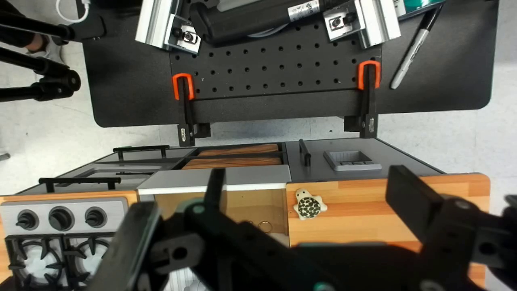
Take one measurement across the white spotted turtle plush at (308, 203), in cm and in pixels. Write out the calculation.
True span: about 6.4 cm
Endpoints: (300, 189), (315, 216)
Span in pixels = sqrt((315 - 300)^2 + (216 - 189)^2) = 31 px
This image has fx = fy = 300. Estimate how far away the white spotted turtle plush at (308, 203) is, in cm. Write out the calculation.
Distance from the camera = focal length * true span / span in pixels = 300 * 6.4 / 31 = 61.9 cm
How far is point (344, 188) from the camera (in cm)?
61.3
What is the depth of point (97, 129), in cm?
128.8
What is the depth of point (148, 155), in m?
1.133
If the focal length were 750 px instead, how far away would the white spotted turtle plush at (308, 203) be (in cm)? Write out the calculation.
Distance from the camera = focal length * true span / span in pixels = 750 * 6.4 / 31 = 154.8 cm
